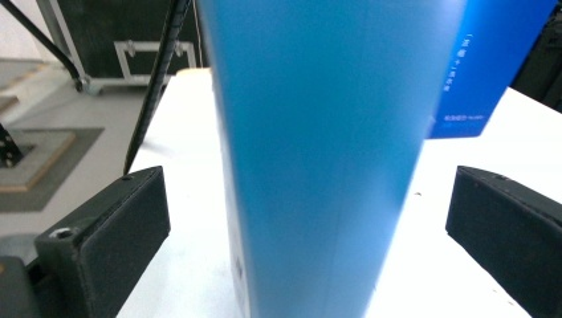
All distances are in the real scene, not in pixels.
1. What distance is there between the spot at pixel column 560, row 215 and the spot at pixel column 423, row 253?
My estimate is 15.5 centimetres.
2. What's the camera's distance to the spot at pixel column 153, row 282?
It's roughly 18.1 centimetres from the lens.
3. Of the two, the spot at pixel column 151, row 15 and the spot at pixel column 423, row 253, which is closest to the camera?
The spot at pixel column 423, row 253 is closer.
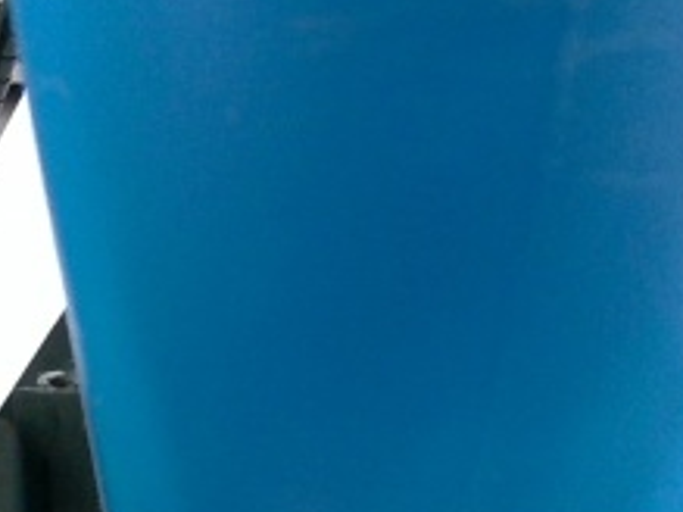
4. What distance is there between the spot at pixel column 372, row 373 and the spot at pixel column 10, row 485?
My estimate is 4.1 centimetres.
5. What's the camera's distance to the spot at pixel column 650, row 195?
It's roughly 4.3 centimetres from the lens.
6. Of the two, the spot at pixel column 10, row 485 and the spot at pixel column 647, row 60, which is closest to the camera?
The spot at pixel column 647, row 60 is closer.
